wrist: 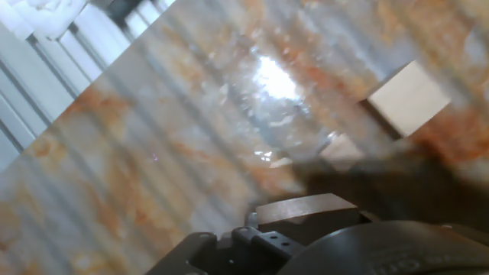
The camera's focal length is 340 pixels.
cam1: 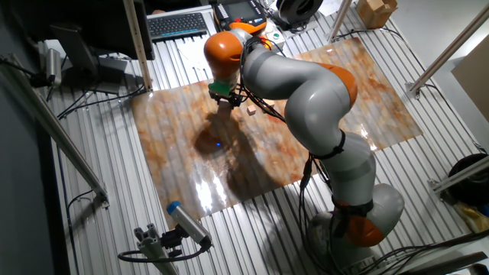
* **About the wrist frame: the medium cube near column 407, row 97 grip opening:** 2.0 inches
